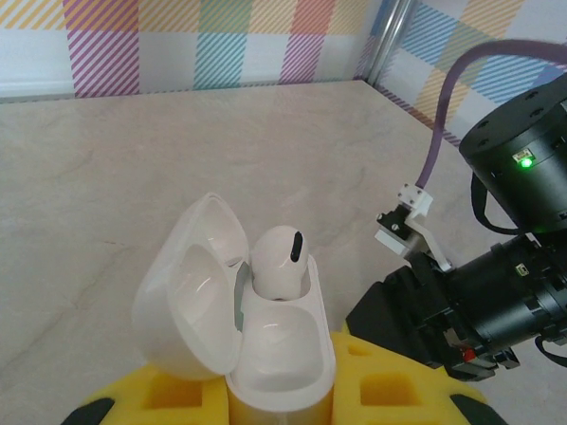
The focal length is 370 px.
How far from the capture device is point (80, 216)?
0.342 m

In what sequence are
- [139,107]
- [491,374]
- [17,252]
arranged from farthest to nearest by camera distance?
1. [139,107]
2. [17,252]
3. [491,374]

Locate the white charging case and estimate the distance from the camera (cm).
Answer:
(264, 347), 7.3 cm

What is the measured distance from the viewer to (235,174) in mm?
450

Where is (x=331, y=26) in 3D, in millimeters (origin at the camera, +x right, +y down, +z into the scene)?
(89, -347, 693)

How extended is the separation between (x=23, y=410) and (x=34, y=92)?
0.396 metres

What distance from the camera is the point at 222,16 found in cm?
55.3

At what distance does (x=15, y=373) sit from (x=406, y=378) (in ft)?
0.886

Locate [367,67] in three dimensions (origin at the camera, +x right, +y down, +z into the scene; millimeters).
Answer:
(186, -321, 829)

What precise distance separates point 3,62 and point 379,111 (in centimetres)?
57.6

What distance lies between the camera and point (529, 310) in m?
0.211

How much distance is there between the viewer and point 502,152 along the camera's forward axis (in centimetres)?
18.5

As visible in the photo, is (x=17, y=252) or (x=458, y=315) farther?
(x=17, y=252)

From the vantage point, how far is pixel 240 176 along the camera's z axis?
0.448 metres

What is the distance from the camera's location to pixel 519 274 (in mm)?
216

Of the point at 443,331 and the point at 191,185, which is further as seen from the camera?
the point at 191,185

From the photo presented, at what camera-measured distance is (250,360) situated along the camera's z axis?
0.070m

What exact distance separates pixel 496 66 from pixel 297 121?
380 mm
